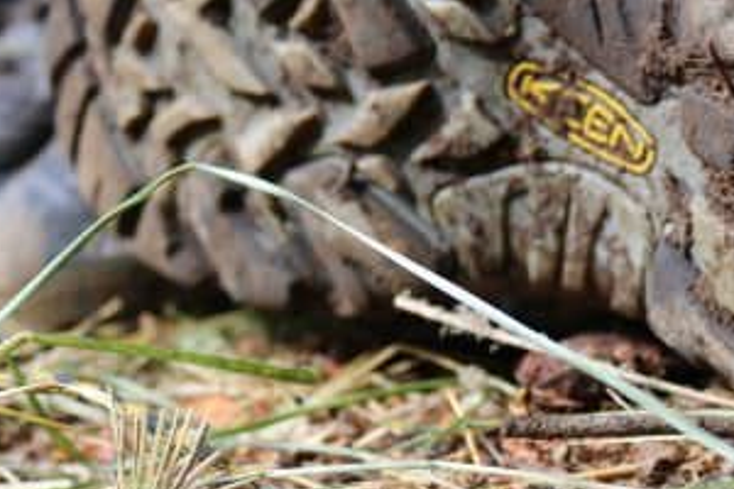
how far apart the keen logo at [583, 116] and the twig at [659, 426]
No need to be exact.

about 8 centimetres

Tell me how far into the scene the hiking boot at [627, 113] sits, measured from the camera. No need to be exact.

about 55 centimetres

distance camera the twig at [659, 426]
No need to be exact.

about 54 centimetres

Report the depth value at the keen logo at [583, 116]. No need to be exact.

about 56 centimetres

